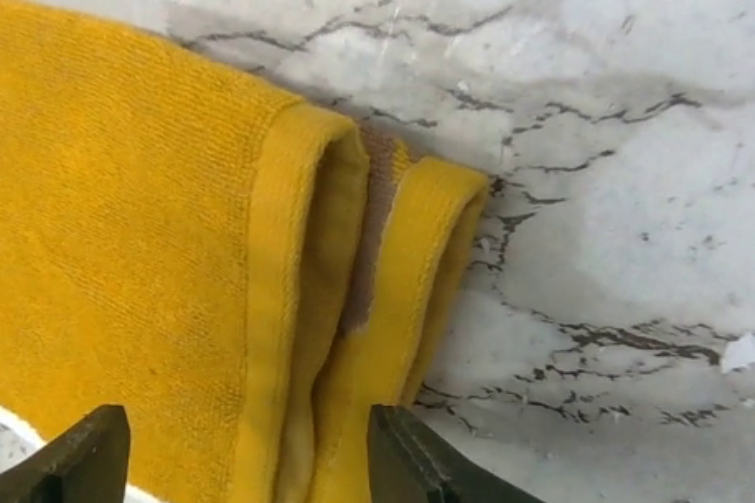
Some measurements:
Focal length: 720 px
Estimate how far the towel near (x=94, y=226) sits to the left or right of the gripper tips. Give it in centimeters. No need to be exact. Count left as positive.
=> 4
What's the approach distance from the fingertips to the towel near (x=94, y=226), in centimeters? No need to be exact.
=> 7
